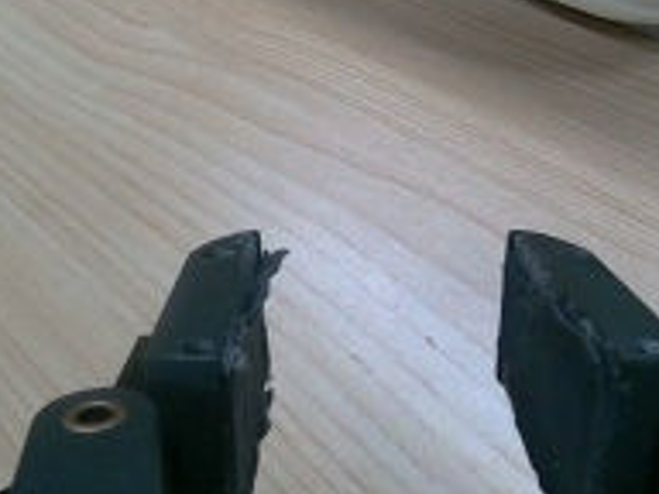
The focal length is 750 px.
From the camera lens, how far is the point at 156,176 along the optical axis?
0.22 meters

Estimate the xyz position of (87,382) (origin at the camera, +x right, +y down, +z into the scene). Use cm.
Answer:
(-6.3, 3.5, 19.3)

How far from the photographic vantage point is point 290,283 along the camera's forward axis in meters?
0.19

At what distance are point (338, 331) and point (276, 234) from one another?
0.113 ft

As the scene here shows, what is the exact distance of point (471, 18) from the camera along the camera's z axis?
0.22 meters

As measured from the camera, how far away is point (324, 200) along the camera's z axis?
8.01 inches

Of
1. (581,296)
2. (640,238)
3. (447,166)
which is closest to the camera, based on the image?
(581,296)

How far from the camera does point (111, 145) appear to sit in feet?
0.77

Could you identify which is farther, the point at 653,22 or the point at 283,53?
the point at 283,53

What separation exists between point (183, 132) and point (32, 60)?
0.255 feet

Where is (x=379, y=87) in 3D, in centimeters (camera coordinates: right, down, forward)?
(1.5, -4.7, 21.9)

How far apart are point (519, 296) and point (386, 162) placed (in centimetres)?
11.3

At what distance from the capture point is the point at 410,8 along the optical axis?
0.762 ft

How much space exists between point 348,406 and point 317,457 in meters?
0.01

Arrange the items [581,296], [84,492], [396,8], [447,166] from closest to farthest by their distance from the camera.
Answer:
[84,492], [581,296], [447,166], [396,8]

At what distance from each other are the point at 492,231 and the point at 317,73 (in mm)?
78

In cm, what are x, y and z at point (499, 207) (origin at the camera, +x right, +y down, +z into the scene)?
(4.3, -1.0, 19.0)

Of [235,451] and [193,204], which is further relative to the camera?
[193,204]

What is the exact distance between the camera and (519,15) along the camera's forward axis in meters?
0.22

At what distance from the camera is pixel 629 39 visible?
0.676 feet

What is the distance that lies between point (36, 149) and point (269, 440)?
0.13 metres

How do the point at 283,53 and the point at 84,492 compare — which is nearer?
the point at 84,492

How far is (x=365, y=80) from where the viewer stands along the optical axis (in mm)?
222
